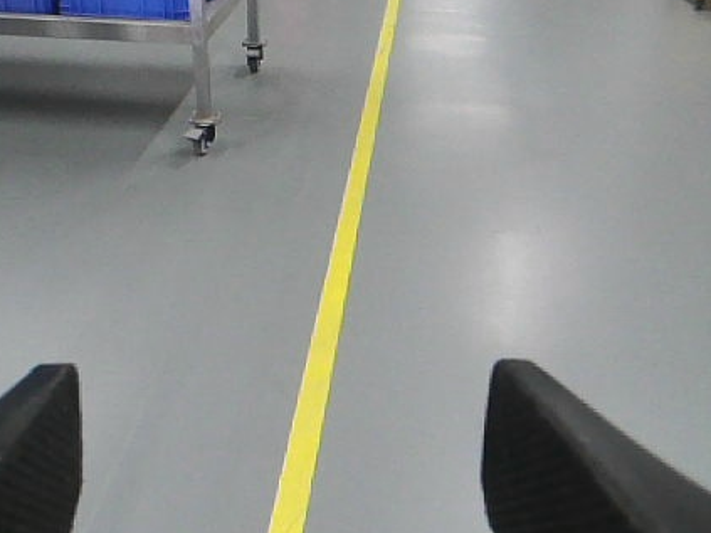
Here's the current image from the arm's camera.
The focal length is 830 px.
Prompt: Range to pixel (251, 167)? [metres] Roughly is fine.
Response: 2.6

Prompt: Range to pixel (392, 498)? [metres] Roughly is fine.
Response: 1.4

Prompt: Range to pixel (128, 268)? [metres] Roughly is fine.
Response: 2.0

